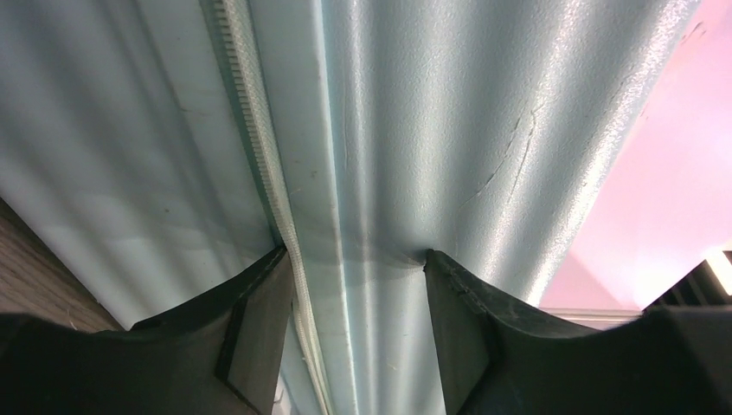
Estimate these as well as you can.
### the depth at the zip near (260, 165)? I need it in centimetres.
11.0cm.

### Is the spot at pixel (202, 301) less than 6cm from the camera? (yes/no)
No.

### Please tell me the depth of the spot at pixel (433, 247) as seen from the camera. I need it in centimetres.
14.0cm.

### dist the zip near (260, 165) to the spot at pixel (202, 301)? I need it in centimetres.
4.2cm.

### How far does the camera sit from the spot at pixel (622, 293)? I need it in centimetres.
105.9cm.

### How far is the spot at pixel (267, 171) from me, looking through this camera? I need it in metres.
0.109m.

